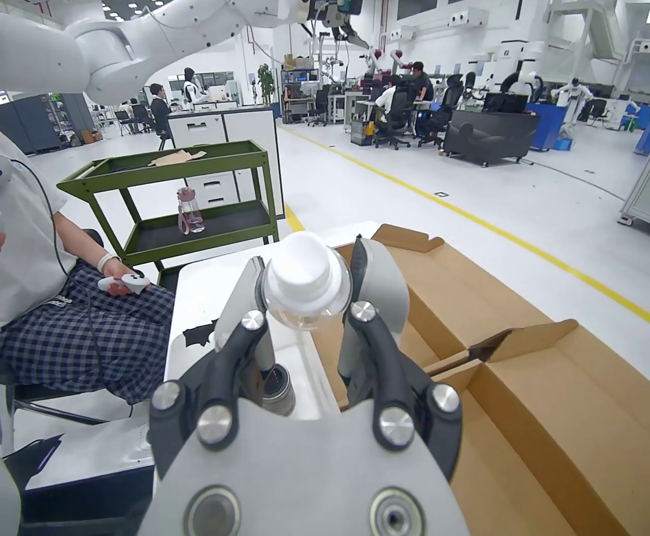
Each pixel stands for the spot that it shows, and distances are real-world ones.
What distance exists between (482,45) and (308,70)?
3.512m

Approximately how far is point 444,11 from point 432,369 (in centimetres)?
713.7

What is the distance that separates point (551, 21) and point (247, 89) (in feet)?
19.318

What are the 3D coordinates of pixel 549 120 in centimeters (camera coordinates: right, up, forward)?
(361.5, 214.0, 337.5)

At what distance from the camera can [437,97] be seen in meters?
3.850

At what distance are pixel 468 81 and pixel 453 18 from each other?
2508 mm

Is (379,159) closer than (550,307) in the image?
No

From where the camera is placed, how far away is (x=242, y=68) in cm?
524.5

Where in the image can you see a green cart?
(177, 203)

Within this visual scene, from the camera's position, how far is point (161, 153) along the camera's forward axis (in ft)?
3.529

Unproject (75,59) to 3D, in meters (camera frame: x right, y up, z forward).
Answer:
(-0.377, 0.315, 0.340)

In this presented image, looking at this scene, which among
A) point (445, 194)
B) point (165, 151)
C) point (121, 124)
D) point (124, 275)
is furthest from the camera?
point (121, 124)

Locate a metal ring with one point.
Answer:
(277, 388)

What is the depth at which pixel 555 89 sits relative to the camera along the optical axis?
3410 mm

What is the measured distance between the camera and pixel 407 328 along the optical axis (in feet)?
1.468

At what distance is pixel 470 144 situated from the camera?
123.03 inches

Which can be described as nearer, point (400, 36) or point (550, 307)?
point (550, 307)

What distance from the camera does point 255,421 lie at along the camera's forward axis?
0.059m

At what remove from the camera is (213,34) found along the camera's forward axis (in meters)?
0.413
